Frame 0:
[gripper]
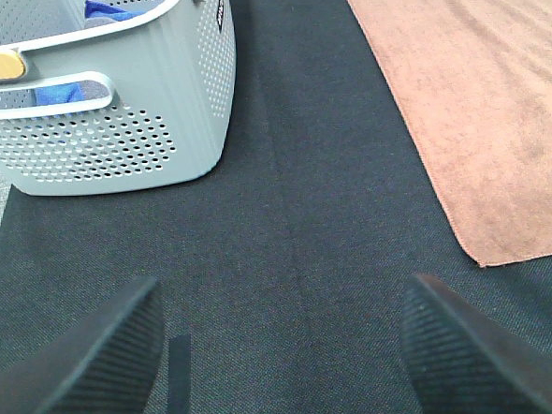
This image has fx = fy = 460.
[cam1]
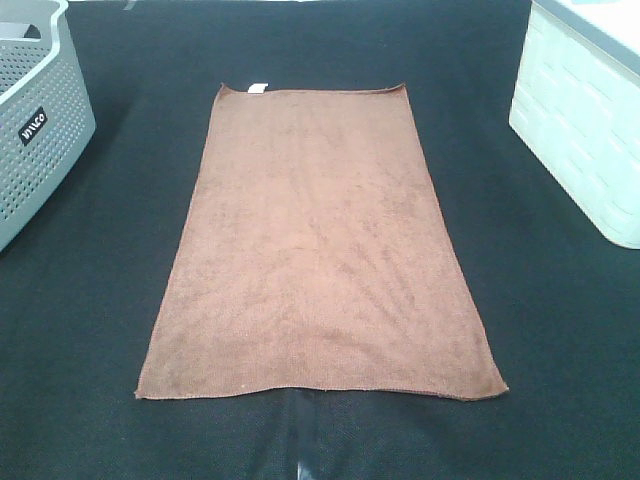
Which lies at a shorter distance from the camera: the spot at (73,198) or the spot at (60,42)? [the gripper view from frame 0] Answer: The spot at (60,42), I think.
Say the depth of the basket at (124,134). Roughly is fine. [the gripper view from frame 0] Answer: 0.41 metres or so.
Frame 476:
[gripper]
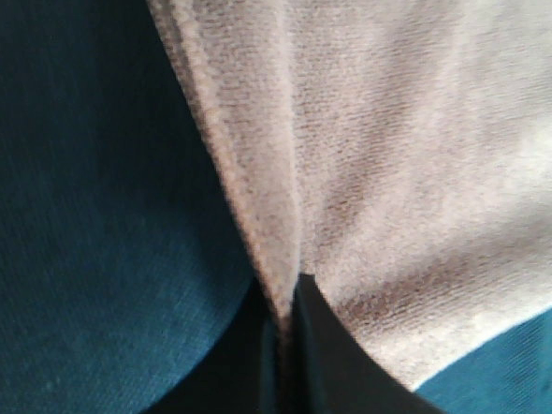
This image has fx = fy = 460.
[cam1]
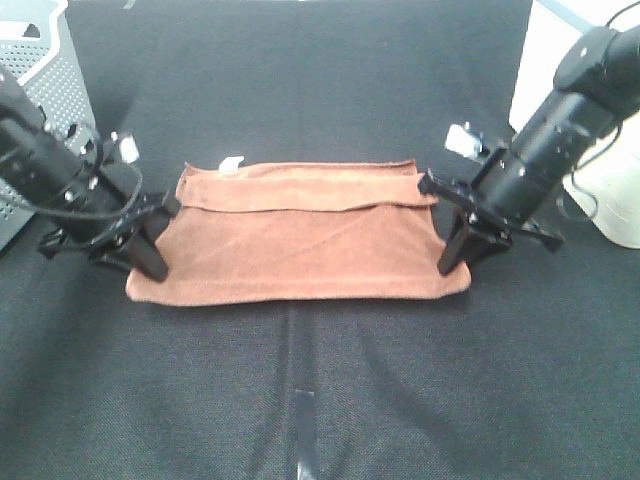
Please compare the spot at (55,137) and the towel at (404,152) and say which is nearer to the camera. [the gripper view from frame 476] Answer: the spot at (55,137)
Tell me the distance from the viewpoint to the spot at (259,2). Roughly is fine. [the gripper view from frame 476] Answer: Estimated at 0.12 metres.
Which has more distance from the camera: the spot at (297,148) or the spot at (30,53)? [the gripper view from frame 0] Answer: That's the spot at (297,148).
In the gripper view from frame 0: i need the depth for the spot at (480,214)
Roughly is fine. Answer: Estimated at 0.41 metres.
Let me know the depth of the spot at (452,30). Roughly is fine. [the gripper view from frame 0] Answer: It's about 0.57 metres away.
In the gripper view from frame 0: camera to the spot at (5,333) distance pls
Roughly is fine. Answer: About 0.40 metres.
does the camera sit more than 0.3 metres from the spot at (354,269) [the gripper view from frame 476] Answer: Nope.
